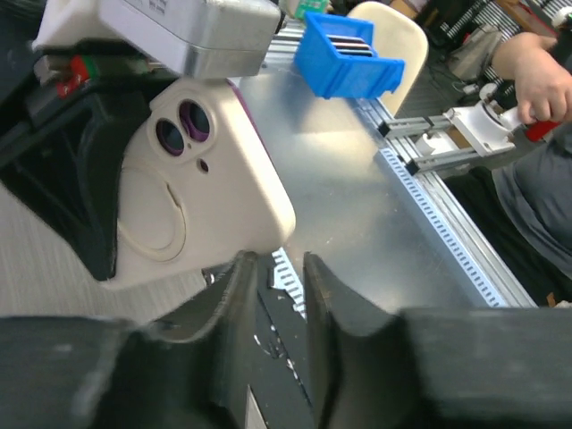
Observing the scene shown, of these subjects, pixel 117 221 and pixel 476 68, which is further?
pixel 476 68

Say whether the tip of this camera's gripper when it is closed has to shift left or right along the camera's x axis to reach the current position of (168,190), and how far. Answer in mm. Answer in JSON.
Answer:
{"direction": "left", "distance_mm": 47}

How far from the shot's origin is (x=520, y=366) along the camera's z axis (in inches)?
1.24

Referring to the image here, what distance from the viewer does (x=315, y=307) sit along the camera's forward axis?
0.09 m

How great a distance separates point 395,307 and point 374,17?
116.4 centimetres

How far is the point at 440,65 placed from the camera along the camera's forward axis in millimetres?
3369

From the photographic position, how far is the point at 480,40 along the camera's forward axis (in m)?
3.22

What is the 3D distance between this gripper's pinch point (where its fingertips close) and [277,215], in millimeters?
30

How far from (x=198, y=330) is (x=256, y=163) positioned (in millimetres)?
68

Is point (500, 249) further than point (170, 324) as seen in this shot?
Yes

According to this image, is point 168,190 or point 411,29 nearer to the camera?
point 168,190

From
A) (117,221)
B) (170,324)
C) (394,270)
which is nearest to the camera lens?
(170,324)

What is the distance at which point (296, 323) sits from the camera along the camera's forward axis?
47.1 centimetres

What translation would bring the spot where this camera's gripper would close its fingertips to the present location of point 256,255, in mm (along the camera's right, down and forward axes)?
(-8, -3, -11)

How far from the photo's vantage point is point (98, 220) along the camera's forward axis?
0.17 m

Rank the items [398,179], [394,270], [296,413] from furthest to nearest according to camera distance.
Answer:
[398,179]
[394,270]
[296,413]

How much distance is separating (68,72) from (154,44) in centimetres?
4.6

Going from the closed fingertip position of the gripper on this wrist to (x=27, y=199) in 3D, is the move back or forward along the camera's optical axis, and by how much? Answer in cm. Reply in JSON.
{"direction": "forward", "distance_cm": 2.6}

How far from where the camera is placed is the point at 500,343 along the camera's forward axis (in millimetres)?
33

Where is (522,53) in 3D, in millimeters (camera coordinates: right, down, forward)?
(508, -352, 748)

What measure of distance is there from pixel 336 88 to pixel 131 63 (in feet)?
2.28

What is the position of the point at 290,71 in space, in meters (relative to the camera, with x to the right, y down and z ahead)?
(0.007, -0.330, 0.798)

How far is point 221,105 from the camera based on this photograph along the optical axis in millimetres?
118

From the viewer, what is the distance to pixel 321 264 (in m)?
0.13

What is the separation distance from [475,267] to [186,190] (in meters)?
0.68

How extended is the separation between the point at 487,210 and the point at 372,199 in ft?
1.51

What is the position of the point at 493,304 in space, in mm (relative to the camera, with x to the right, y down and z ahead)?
(380, 161, 638)
